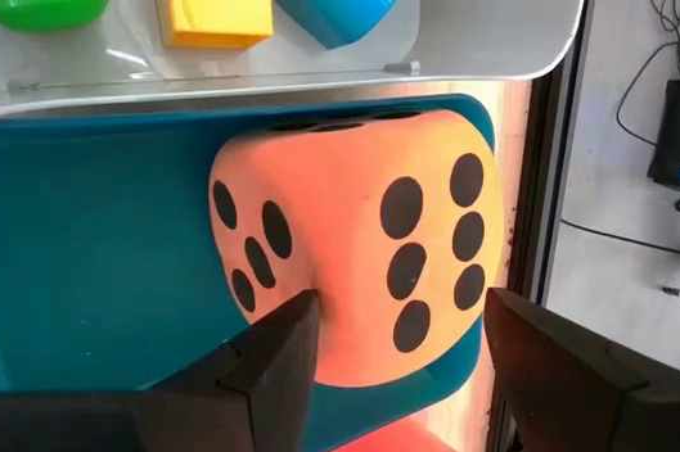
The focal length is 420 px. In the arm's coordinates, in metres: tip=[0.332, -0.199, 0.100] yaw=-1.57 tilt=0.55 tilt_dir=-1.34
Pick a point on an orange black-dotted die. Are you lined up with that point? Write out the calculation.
Orange black-dotted die: at (359, 244)
Going straight down, the gripper lands at: (400, 303)
Offset right in the picture: about -0.012 m
Offset up in the picture: about 0.018 m
Picture right, in the arm's axes = (cos(yaw), sin(yaw)) = (cos(-1.57), sin(-1.57)) = (0.001, -1.000)
Picture up, in the arm's axes = (-sin(yaw), cos(yaw)) = (1.000, 0.001)
Move = offset right * picture right + offset up * picture up = -0.012 * (0.001, -1.000) + 0.018 * (1.000, 0.001) = (0.018, 0.012) m
New position = tip + move = (0.332, -0.199) + (0.018, 0.012) = (0.350, -0.187) m
Distance to move = sqrt(0.018^2 + 0.012^2) = 0.022 m
Lined up (within 0.02 m)? 0.022 >= 0.02, so no
